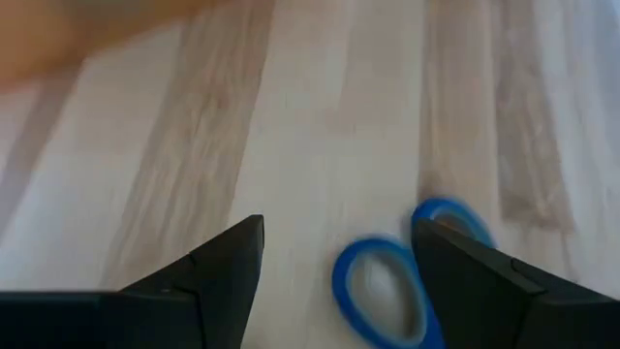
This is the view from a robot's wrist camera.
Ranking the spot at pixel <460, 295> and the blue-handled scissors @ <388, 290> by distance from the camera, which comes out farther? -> The blue-handled scissors @ <388, 290>.
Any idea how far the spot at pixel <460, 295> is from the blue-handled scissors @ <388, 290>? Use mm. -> 69 millimeters.
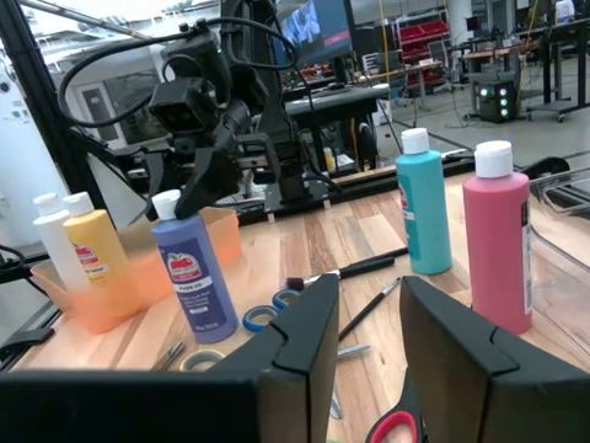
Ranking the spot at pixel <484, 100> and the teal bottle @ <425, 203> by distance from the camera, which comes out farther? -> The spot at pixel <484, 100>.
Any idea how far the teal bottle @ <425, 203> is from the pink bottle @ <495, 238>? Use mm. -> 124 millimeters.
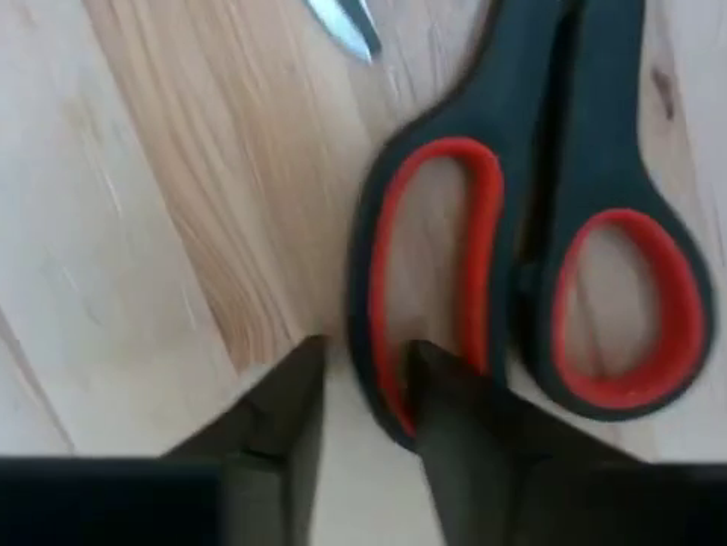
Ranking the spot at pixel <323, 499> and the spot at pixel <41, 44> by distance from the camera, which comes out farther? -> The spot at pixel <323, 499>.
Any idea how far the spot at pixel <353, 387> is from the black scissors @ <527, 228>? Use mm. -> 52 millimeters.
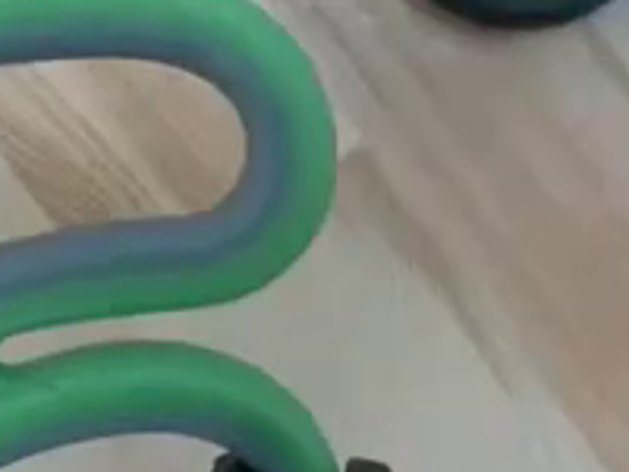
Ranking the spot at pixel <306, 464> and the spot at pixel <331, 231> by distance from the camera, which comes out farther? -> The spot at pixel <331, 231>.
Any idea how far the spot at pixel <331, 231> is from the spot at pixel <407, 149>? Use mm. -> 16 millimeters.
